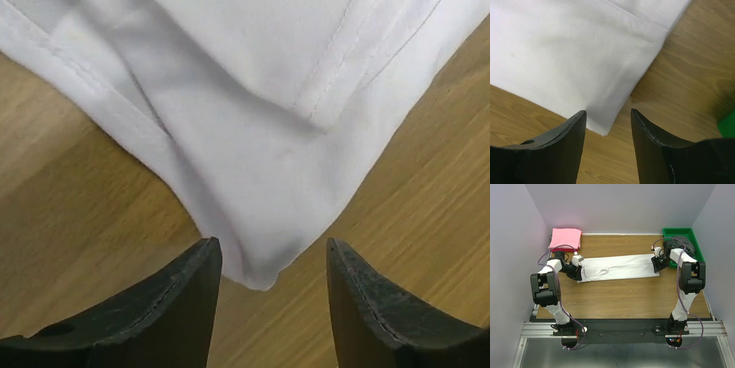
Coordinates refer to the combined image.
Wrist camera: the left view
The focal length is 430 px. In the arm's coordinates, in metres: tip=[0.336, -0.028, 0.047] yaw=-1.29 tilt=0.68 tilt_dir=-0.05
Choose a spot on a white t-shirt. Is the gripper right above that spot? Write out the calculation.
White t-shirt: pixel (264, 94)
Spot straight below the gripper: (261, 229)
Gap right in the picture ~ 0.001 m
Gap up in the picture ~ 0.051 m
Picture right, in the arm's axes = (cos(yaw), sin(yaw)) = (cos(-1.29), sin(-1.29)) = (0.277, -0.961)
Picture up, in the arm's axes = (-sin(yaw), cos(yaw)) = (0.961, 0.277)
Move = gap right * picture right + gap up * picture up = 0.001 * (0.277, -0.961) + 0.051 * (0.961, 0.277) = (0.049, 0.013) m
Target = tip + move = (0.336, -0.028) + (0.049, 0.013) = (0.385, -0.015) m
Length of the move = sqrt(0.049**2 + 0.013**2) = 0.051 m
Lined up (within 0.02 m)? 0.051 >= 0.02, so no
